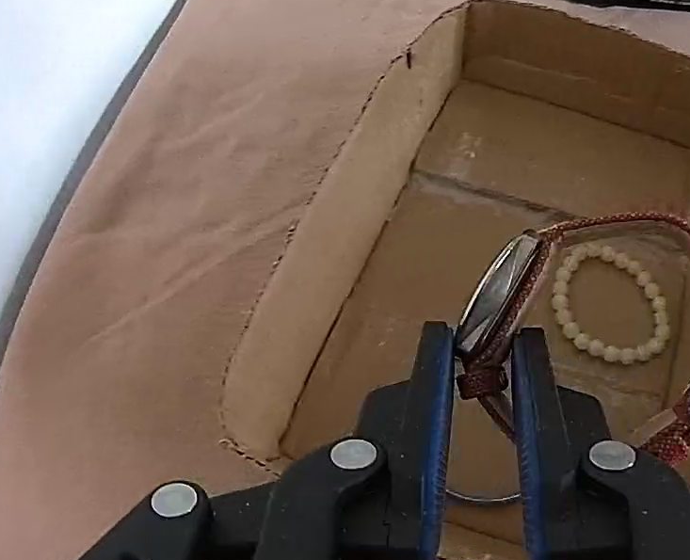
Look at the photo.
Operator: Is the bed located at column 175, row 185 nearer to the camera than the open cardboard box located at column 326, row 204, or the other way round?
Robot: The open cardboard box.
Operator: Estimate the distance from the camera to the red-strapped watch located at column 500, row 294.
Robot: 11.5 cm.
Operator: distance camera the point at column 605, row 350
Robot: 23.9 cm.
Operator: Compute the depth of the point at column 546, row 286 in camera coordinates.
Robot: 26.0 cm.
